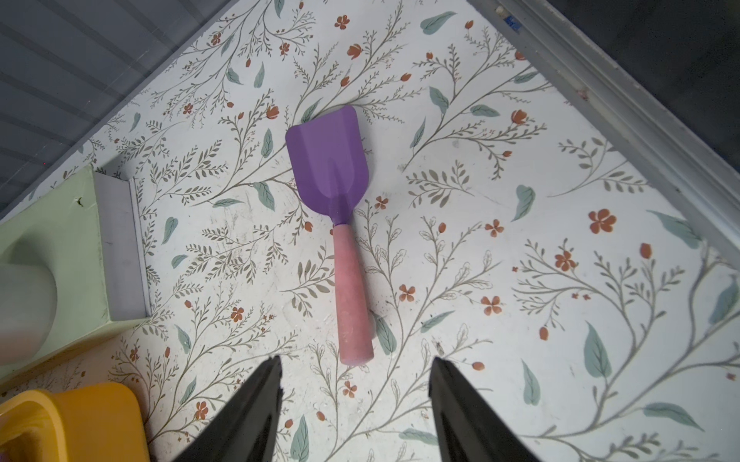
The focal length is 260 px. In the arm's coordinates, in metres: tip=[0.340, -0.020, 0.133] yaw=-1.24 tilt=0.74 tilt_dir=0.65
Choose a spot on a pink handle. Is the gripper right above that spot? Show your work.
Pink handle: pixel (353, 320)
Where the gripper would land: (402, 330)
Gap right in the picture ≈ -0.032 m
Gap up in the picture ≈ 0.010 m
Picture right, in the arm's axes = (cos(yaw), sin(yaw)) = (cos(-1.24), sin(-1.24)) = (0.325, -0.946)
Picture up, in the arm's axes = (-sin(yaw), cos(yaw)) = (0.946, 0.325)
Move = gap right * picture right + gap up * picture up = -0.032 * (0.325, -0.946) + 0.010 * (0.946, 0.325) = (-0.001, 0.034) m
New position = tip + move = (0.340, -0.020) + (-0.001, 0.034) = (0.339, 0.014) m
Length of the move = sqrt((-0.001)^2 + 0.034^2) = 0.034 m
Lined up (within 0.02 m)? 0.034 >= 0.02, so no
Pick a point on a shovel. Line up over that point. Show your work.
Shovel: pixel (325, 143)
Where the gripper would land: (402, 330)
Gap right in the picture ≈ -0.063 m
Gap up in the picture ≈ 0.154 m
Picture right, in the arm's axes = (cos(yaw), sin(yaw)) = (cos(-1.24), sin(-1.24)) = (0.325, -0.946)
Picture up, in the arm's axes = (-sin(yaw), cos(yaw)) = (0.946, 0.325)
Move = gap right * picture right + gap up * picture up = -0.063 * (0.325, -0.946) + 0.154 * (0.946, 0.325) = (0.125, 0.110) m
New position = tip + move = (0.340, -0.020) + (0.125, 0.110) = (0.465, 0.090) m
Length of the move = sqrt(0.125^2 + 0.110^2) = 0.167 m
Lined up to begin with (within 0.02 m)? 0.167 >= 0.02, so no
